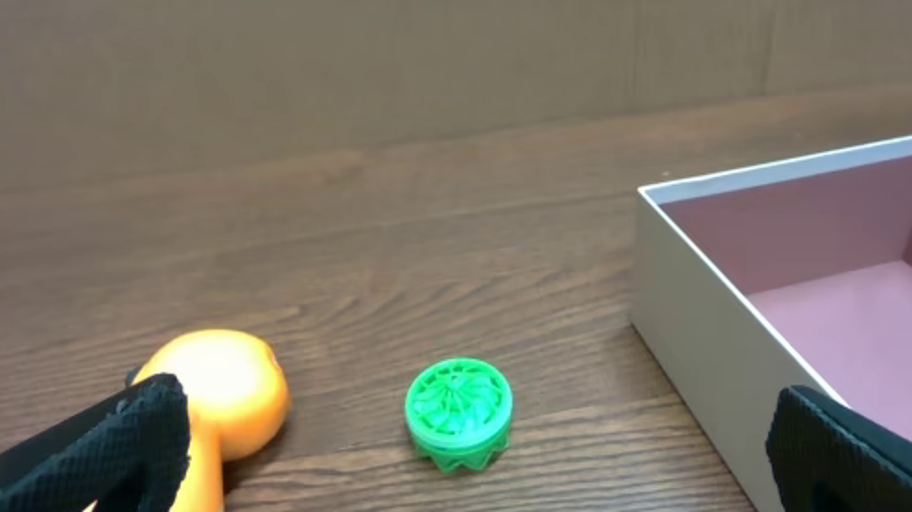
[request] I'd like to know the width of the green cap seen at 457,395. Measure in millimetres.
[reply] 48
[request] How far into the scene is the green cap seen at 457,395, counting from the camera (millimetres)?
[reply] 284
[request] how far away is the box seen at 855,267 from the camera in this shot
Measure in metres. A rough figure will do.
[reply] 0.37
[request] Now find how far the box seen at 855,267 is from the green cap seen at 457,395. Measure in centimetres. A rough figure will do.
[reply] 26
